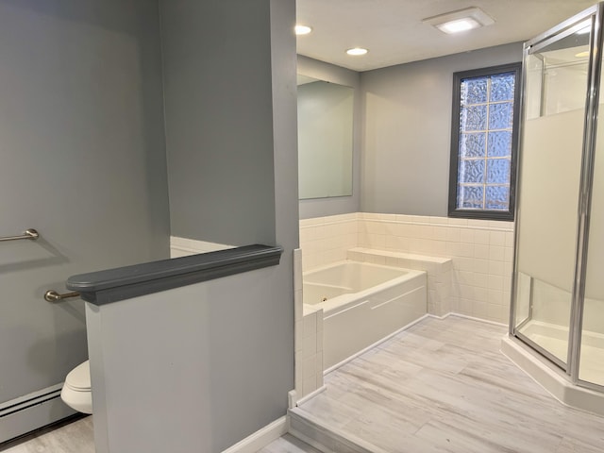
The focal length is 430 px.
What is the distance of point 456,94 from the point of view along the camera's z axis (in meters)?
3.55

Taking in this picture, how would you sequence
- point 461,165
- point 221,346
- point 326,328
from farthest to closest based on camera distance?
point 461,165 → point 326,328 → point 221,346

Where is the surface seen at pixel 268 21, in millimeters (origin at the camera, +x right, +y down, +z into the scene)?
(-147, -902, 1903)

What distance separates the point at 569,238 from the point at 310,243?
77.4 inches

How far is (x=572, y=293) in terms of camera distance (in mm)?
2311

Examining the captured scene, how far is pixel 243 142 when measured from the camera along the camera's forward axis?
6.85 ft

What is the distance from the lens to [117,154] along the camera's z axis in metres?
2.36

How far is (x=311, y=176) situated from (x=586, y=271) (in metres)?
2.15

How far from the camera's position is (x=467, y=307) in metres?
3.59

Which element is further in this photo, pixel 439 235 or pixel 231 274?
pixel 439 235

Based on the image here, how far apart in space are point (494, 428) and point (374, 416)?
55cm

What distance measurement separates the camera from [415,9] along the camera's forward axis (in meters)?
2.53

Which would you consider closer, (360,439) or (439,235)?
(360,439)

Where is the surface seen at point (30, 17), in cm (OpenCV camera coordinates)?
(-127, -98, 202)

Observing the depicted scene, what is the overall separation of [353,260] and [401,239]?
1.59 feet

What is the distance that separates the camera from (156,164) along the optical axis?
2.52 metres

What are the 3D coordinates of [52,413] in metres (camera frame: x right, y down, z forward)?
(-1.28, 0.96, 2.21)

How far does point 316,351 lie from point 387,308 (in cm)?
96

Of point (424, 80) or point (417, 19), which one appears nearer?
point (417, 19)

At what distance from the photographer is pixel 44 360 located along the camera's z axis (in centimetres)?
217

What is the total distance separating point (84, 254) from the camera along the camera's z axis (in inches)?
90.0

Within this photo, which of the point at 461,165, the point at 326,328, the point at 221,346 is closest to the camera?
the point at 221,346

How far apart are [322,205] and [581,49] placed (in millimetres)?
2160
